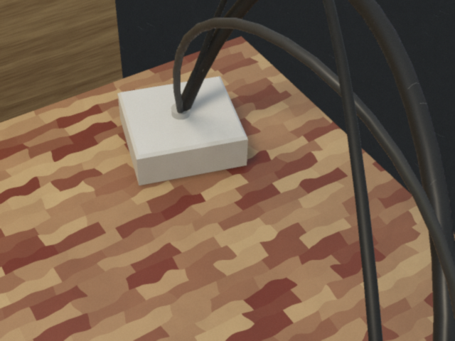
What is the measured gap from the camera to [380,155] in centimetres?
180.5

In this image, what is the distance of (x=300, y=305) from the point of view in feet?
1.561

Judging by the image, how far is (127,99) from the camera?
0.564 m

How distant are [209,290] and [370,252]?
0.264 metres

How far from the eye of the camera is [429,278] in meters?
0.492

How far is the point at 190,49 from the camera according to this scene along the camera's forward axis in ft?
6.832

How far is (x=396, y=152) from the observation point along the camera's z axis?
287 millimetres

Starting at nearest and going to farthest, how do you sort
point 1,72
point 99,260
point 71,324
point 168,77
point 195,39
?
point 71,324
point 99,260
point 168,77
point 1,72
point 195,39

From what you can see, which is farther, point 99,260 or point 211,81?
point 211,81

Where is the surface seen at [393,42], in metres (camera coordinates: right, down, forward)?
(0.079, -0.061, 0.368)

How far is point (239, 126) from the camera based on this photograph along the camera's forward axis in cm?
54.6

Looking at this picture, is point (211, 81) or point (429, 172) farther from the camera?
point (211, 81)

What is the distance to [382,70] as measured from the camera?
2.033 meters

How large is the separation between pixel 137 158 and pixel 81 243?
0.068m

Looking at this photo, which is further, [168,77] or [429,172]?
[168,77]

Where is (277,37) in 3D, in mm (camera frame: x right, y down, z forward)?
(21, -55, 316)

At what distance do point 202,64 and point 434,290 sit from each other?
0.272m

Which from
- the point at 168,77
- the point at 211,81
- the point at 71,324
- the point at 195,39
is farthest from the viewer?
the point at 195,39

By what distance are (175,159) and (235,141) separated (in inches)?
1.72

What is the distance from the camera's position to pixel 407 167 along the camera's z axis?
0.286m

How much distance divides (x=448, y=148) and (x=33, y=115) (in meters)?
1.406

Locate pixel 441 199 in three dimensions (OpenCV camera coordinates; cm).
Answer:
(8.9, 1.2, 32.1)

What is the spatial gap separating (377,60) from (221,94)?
1567 mm
